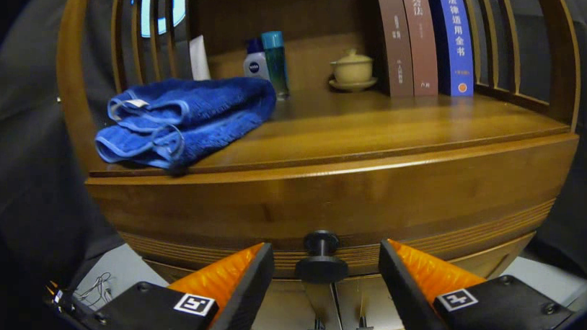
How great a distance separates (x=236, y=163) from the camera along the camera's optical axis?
6.62 inches

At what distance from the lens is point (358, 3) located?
352 mm

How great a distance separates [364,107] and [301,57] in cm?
24.8

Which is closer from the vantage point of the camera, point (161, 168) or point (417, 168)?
point (417, 168)

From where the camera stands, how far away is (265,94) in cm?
27.4

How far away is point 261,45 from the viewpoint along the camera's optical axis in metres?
0.382

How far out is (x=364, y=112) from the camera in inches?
9.65

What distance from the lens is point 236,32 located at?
1.372ft

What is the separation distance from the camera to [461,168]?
12.7 cm

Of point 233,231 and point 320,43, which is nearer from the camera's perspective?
point 233,231

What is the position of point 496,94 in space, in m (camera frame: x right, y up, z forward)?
(0.284, 0.112, 0.226)

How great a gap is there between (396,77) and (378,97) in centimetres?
4.3

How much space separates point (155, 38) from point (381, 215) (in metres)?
0.440

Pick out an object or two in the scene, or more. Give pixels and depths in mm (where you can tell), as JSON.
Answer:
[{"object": "folded blue towel", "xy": [185, 121], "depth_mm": 187}, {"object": "dark round knob", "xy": [321, 256]}, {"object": "saucer", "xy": [352, 86], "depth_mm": 358}]

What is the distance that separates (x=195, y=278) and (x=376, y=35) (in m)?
0.505

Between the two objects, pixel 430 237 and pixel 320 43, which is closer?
pixel 430 237

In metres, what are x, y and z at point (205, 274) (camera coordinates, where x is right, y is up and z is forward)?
(-0.047, -0.065, 0.104)

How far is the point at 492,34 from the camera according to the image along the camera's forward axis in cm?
18.5
